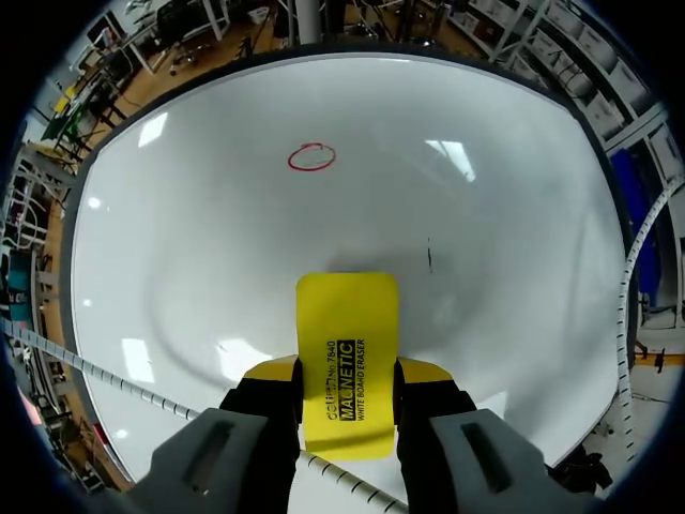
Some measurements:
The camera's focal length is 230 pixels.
Taking depth into account, what's the distance between the yellow eraser at (347, 321) and the whiteboard at (214, 237) (mm)? Answer in JSON. -> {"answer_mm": 114}
depth of the small dark stroke at (429, 254)
Use mm. Answer in JSON. -> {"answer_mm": 143}
Please tell me the depth of the yellow eraser at (347, 321) as seen from the camera. Use mm. Answer in JSON. -> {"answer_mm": 94}
